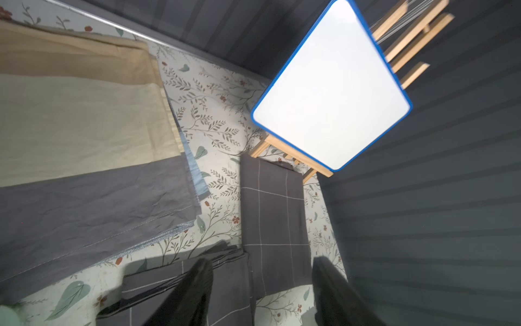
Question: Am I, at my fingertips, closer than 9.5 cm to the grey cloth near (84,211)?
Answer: No

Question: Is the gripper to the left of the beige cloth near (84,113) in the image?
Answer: No

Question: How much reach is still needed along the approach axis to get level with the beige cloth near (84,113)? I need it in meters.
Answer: Approx. 0.160 m

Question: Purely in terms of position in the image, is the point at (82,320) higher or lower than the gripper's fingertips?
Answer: Lower

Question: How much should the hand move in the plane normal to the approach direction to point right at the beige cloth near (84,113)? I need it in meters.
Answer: Left 0.213 m, then up 0.038 m

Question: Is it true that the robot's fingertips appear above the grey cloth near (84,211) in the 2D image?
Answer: No

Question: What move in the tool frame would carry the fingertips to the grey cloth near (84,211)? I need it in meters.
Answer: Left 0.191 m, then down 0.046 m, then forward 0.092 m

